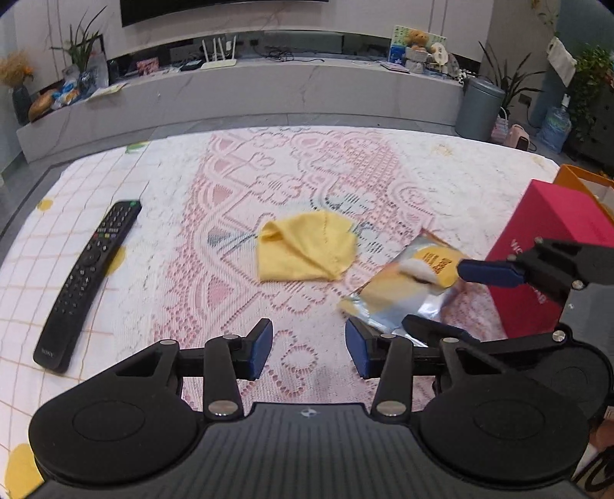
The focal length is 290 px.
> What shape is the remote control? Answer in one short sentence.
It is a long, thin bar with rounded ends.
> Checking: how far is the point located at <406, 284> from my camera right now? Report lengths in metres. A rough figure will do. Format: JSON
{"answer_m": 0.21}
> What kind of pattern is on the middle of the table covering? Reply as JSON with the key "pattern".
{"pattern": "pink lacy swirls on a pale background"}
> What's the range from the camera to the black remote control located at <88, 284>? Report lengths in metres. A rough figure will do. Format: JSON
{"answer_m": 0.21}
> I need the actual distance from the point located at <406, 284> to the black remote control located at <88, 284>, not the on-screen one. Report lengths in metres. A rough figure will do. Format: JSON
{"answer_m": 0.29}
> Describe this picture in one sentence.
A black gripper is held over a table with a patterned cover, on which there are a remote control, a folded yellow cloth, a shiny packet and a red box, with a long low shelf in the background.
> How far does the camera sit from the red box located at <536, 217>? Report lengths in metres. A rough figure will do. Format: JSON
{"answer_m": 0.18}
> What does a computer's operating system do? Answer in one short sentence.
It manages the computer's hardware and lets other programs run.
